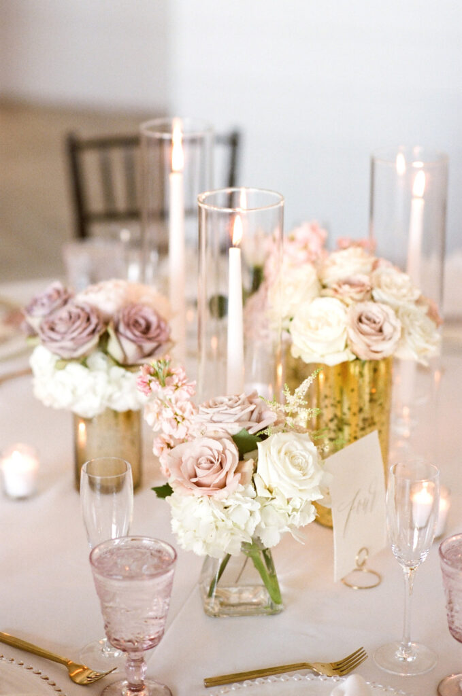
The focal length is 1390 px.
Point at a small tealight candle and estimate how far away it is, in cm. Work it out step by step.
Location: (442, 511)
Edges: (437, 538), (445, 486)
Span in pixels = sqrt((445 - 437)^2 + (538 - 486)^2) = 53 px
Physical span: about 5.8 cm
Depth = focal length * physical span / span in pixels = 1390 * 5.8 / 53 = 152.1 cm
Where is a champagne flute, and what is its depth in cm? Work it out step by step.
Location: (409, 553)
Edges: (405, 674), (415, 459)
Span in pixels = sqrt((415 - 405)^2 + (674 - 459)^2) = 215 px
Physical span: about 20.2 cm
Depth = focal length * physical span / span in pixels = 1390 * 20.2 / 215 = 130.6 cm
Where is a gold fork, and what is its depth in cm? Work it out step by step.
Location: (282, 669)
Edges: (203, 682), (365, 659)
Span in pixels = sqrt((365 - 203)^2 + (682 - 659)^2) = 164 px
Physical span: about 15.4 cm
Depth = focal length * physical span / span in pixels = 1390 * 15.4 / 164 = 130.5 cm
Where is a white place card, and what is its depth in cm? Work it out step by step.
Location: (357, 502)
Edges: (348, 573), (363, 437)
Span in pixels = sqrt((363 - 348)^2 + (573 - 437)^2) = 137 px
Physical span: about 14.2 cm
Depth = focal length * physical span / span in pixels = 1390 * 14.2 / 137 = 144.1 cm
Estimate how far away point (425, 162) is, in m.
1.73
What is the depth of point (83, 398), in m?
1.57
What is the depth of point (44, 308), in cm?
159.2
